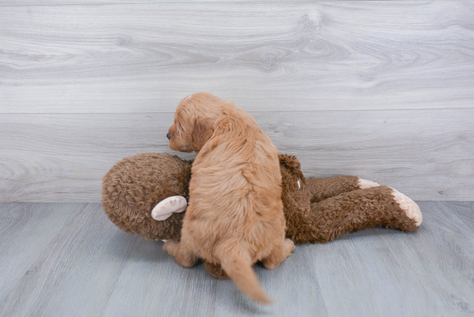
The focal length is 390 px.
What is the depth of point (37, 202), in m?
0.890
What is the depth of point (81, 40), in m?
0.765
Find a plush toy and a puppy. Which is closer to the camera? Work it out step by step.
Plush toy: at (302, 199), depth ~ 72.1 cm
Puppy: at (229, 192), depth ~ 58.7 cm
Depths: 58.7 < 72.1
Closer: puppy
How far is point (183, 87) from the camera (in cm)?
77.0
